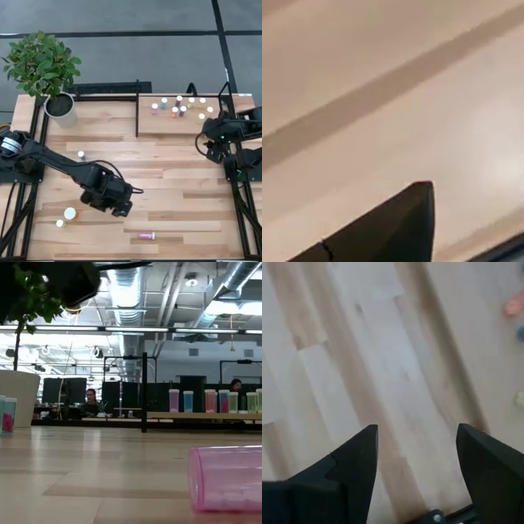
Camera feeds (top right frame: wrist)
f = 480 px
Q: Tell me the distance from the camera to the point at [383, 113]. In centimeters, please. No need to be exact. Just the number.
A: 22
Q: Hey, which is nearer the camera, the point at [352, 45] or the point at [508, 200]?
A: point at [352, 45]
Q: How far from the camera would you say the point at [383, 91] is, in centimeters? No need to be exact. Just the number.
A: 21
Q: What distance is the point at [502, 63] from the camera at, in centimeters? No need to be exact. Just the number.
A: 21
